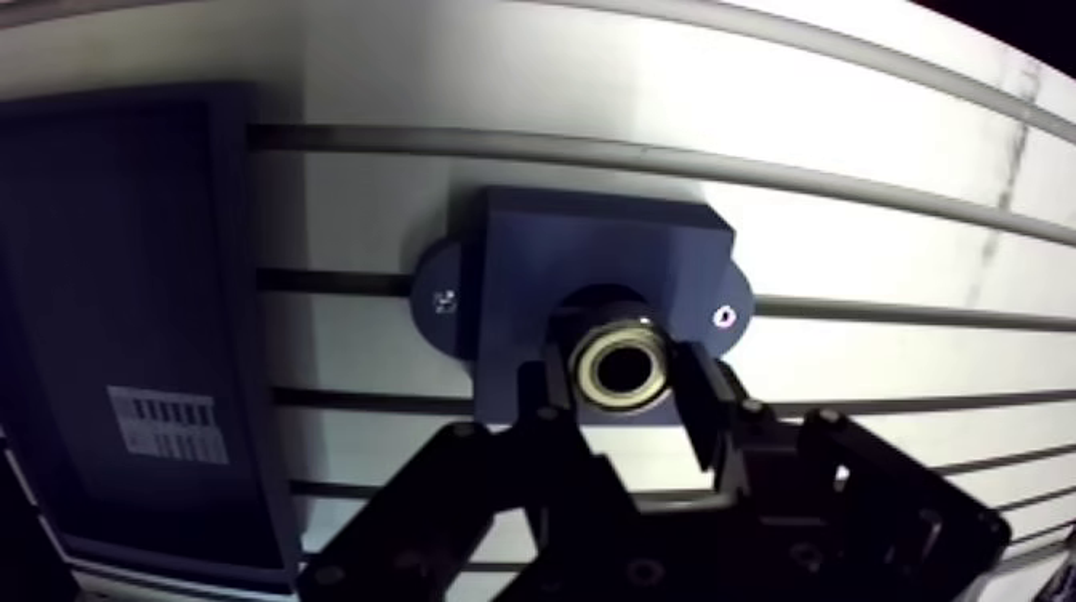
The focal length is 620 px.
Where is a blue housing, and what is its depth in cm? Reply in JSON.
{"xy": [596, 242], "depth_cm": 17.5}
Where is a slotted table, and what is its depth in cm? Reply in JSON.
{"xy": [897, 200], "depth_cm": 20.7}
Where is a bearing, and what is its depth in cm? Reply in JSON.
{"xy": [625, 367], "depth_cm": 17.8}
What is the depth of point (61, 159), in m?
0.165
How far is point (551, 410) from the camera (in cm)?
13.6
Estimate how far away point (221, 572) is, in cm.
23.3
